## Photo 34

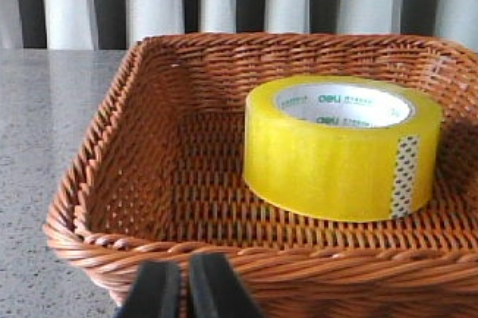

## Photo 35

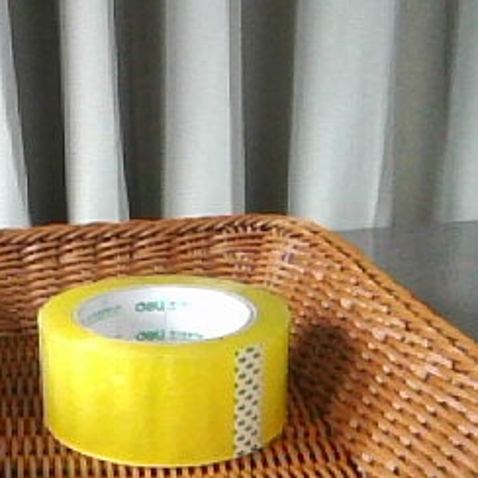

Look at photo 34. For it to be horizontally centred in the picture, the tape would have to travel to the left.
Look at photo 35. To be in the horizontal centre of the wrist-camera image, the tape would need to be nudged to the right.
